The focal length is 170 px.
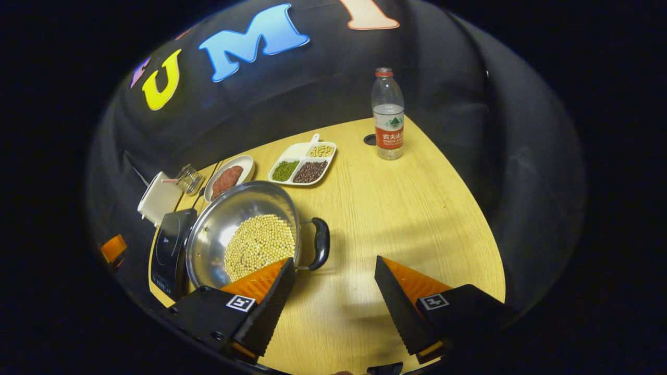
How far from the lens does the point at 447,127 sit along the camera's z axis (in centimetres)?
47.7

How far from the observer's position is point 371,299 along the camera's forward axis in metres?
0.18

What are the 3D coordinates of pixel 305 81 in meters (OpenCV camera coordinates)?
(-0.095, -0.403, 0.424)

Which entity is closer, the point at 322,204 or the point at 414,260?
the point at 414,260

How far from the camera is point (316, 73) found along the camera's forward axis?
15.81 inches

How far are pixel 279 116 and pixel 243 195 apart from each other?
1.234ft

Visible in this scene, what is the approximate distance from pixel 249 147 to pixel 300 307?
0.66 meters

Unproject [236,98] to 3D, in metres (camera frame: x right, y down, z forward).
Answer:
(-0.348, -0.377, 0.430)

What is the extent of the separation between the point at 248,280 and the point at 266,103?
596 mm

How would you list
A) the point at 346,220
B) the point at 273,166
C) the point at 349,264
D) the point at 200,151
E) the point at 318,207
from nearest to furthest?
the point at 349,264 → the point at 346,220 → the point at 318,207 → the point at 273,166 → the point at 200,151

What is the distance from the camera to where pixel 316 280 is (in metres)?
0.22

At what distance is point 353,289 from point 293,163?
1.180 ft

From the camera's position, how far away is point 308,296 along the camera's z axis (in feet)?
0.68

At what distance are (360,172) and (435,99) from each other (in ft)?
1.45

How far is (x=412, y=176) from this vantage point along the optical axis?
0.31 meters

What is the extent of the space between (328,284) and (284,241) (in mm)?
116

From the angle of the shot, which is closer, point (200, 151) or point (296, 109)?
point (296, 109)

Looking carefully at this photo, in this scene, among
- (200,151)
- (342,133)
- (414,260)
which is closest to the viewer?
(414,260)

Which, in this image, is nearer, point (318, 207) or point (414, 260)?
point (414, 260)

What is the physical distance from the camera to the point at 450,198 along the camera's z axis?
252mm

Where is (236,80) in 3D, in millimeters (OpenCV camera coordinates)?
(-333, -426, 372)

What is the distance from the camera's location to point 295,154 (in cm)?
45.0

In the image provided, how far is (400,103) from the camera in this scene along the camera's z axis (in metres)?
0.25
